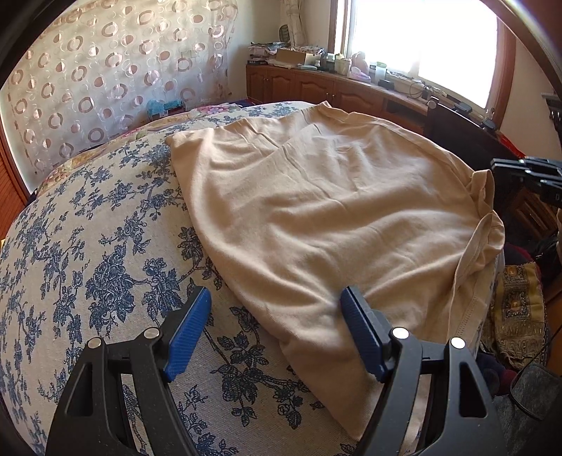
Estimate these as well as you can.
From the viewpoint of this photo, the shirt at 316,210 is 143 millimeters away.
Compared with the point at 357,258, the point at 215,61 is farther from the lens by 1297 millimeters.
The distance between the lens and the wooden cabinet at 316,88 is 1238 millimeters.
